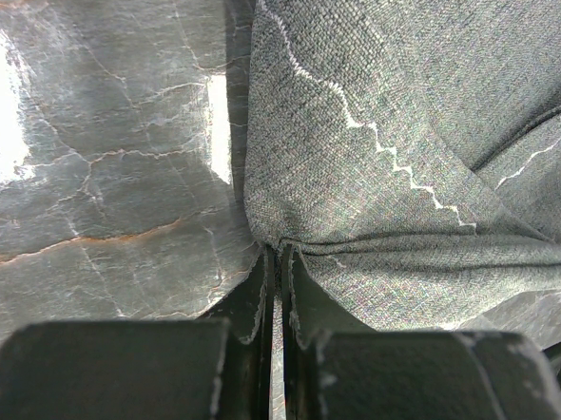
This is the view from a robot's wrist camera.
How far away from the viewer does point [518, 186] sit? Approx. 21 cm.
How far is it from point [164, 270] over to point [334, 212]? Approx. 7 cm.
Need depth of point [265, 287] from the camera. Approx. 10 cm.
Please determine whether point [550, 66] is closer to the camera than point [334, 212]. Nope.
camera to point [29, 311] distance pls Approx. 12 cm.
Is point [164, 270] less than 7.8 cm from the camera? Nope.
Could you tell me how far apart point [265, 287] and point [550, 66] really are? Approx. 19 cm.
Give me the depth of point [125, 252]. Approx. 13 cm.
